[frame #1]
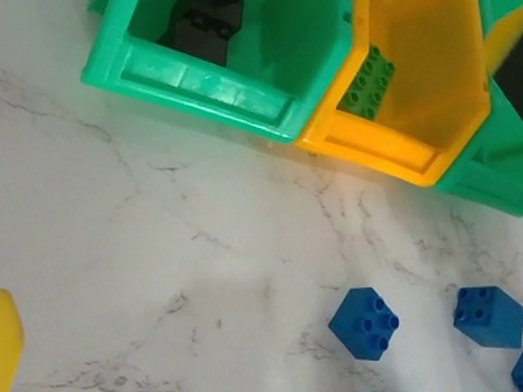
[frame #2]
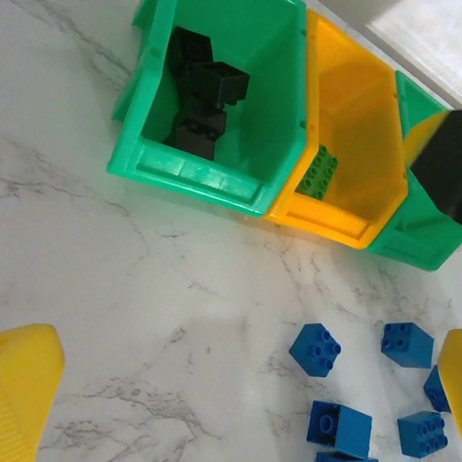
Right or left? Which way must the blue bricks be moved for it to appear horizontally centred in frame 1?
left
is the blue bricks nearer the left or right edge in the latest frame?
right
